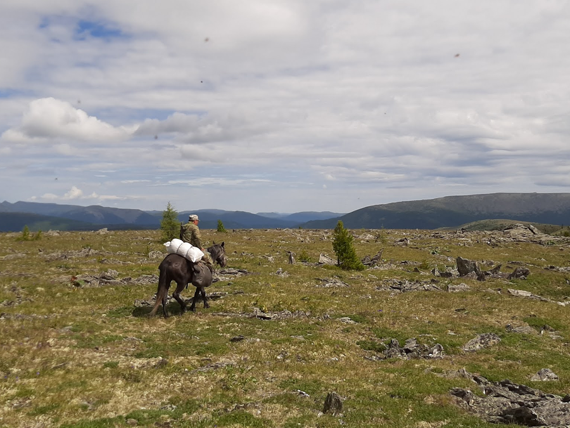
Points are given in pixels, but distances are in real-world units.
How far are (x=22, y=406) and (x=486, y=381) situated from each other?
1726 cm

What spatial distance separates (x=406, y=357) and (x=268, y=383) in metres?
7.93

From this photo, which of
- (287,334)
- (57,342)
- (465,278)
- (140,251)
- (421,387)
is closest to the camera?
(421,387)

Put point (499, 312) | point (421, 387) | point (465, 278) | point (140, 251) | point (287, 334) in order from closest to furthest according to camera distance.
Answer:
point (421, 387) < point (287, 334) < point (499, 312) < point (465, 278) < point (140, 251)

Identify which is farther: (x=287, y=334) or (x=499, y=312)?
(x=499, y=312)

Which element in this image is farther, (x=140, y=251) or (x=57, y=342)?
(x=140, y=251)

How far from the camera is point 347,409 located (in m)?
12.7

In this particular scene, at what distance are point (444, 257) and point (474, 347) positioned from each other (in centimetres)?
4434

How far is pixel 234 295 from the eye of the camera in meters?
29.2

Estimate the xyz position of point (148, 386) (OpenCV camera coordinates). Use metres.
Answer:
(-5.09, 6.45, 13.96)

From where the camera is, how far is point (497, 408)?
42.7ft

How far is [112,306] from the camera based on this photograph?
83.7ft

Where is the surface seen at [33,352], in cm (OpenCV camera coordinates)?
(-1090, 600, 1621)

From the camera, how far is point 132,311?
957 inches

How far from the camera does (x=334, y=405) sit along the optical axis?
1248cm

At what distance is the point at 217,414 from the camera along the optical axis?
39.5 ft

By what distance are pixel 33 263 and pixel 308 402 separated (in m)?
44.1

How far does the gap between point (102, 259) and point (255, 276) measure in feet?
76.0

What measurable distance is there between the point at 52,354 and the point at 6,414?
5337mm

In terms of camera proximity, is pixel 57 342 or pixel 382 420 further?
pixel 57 342

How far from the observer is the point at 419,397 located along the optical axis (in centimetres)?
1383

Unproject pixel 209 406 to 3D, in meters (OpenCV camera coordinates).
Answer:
(-2.54, 6.52, 12.67)

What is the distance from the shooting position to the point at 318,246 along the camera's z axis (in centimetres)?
7517
